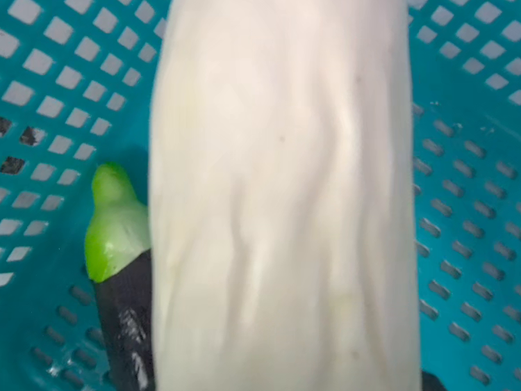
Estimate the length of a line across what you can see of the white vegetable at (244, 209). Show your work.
Real size: about 4.1 cm
Edges: (150, 213), (413, 202)
Size in pixels = sqrt((413 - 150)^2 + (213 - 202)^2) = 263 px
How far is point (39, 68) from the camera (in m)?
0.143
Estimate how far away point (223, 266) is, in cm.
6.5
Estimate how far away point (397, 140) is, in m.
0.070
